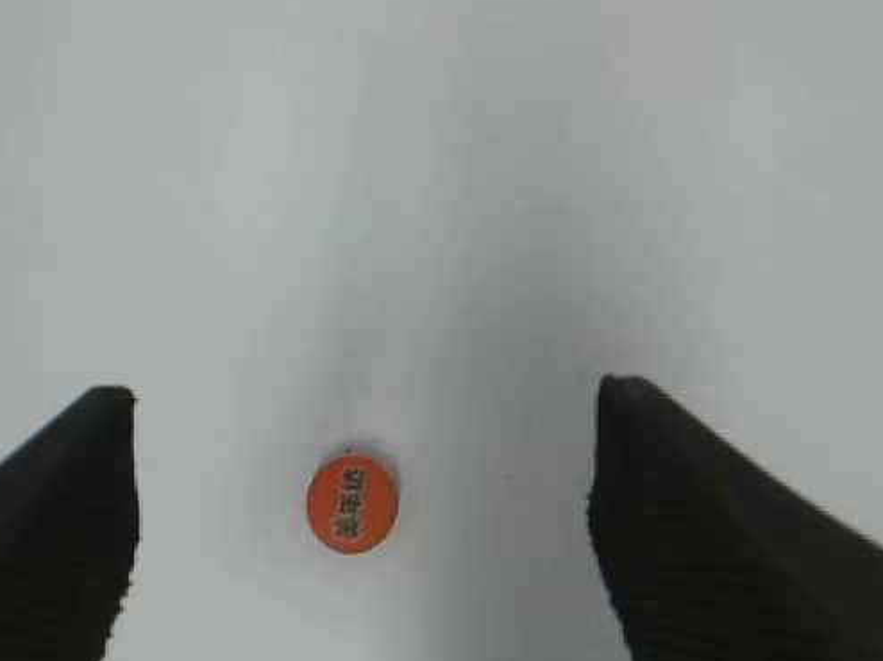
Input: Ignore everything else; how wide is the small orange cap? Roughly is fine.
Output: 3 centimetres
